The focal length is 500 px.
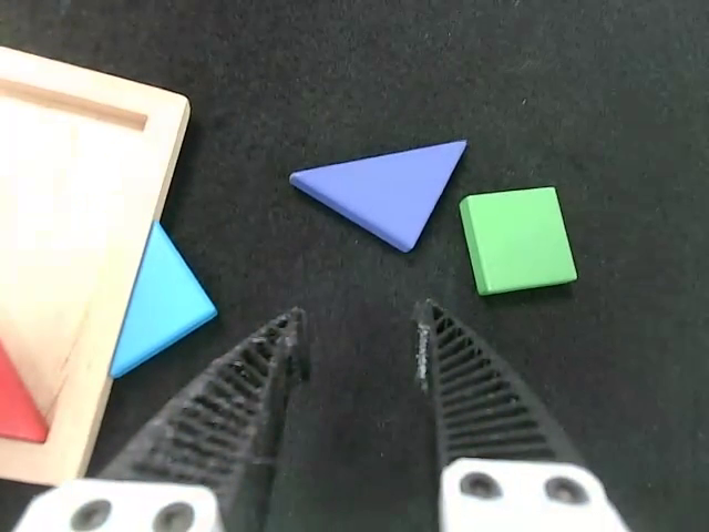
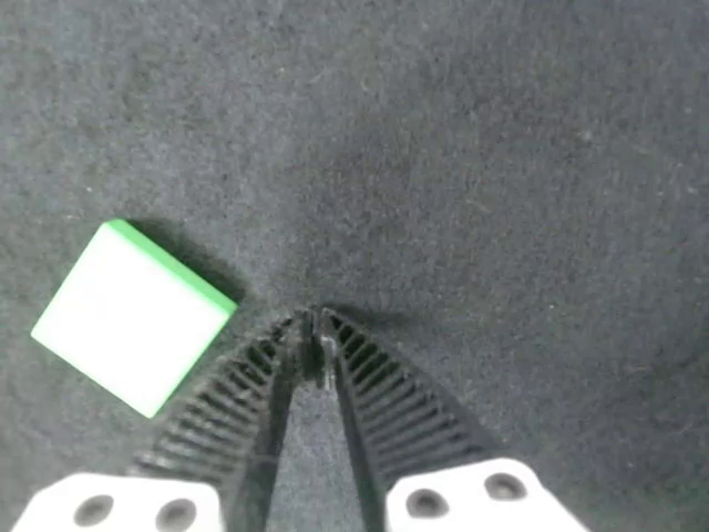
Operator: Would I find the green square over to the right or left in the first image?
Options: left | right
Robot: right
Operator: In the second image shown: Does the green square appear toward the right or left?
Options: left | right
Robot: left
